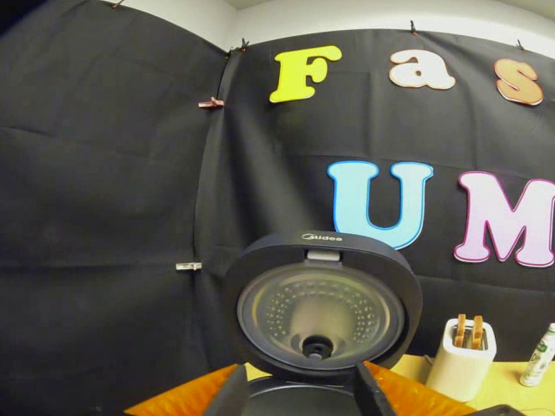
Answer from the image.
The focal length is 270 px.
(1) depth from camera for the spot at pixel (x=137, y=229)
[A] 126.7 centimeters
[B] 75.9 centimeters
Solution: [B]
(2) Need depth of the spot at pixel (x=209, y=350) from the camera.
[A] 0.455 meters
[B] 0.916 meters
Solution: [B]
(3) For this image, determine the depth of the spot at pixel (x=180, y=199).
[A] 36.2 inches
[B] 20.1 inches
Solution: [A]
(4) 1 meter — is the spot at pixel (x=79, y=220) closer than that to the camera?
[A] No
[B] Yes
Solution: [B]
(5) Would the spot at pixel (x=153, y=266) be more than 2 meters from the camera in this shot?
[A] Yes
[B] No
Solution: [B]
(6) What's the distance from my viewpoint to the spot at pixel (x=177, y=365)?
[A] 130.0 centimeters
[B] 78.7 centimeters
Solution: [B]
